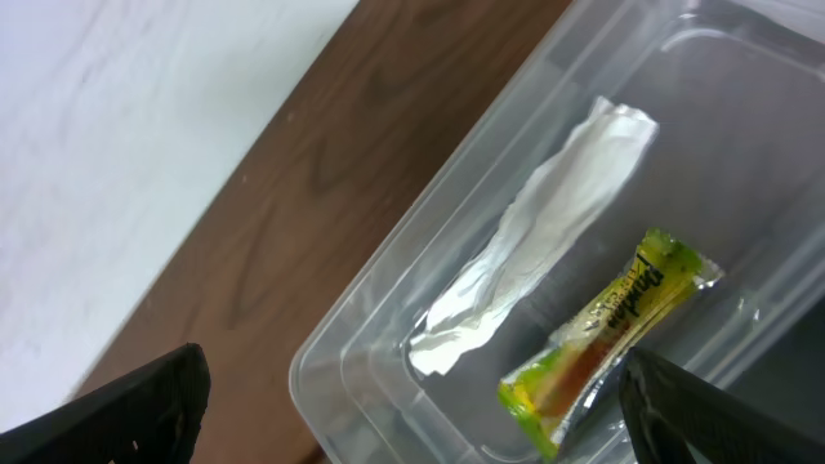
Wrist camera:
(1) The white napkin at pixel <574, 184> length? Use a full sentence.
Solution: Based on the photo, the length of the white napkin at pixel <574, 184> is estimated at 8.0 inches.
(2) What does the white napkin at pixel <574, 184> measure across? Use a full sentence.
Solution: The width of the white napkin at pixel <574, 184> is 1.7 inches.
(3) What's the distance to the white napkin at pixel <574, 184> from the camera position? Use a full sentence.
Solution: The camera sees the white napkin at pixel <574, 184> at a depth of 9.7 inches.
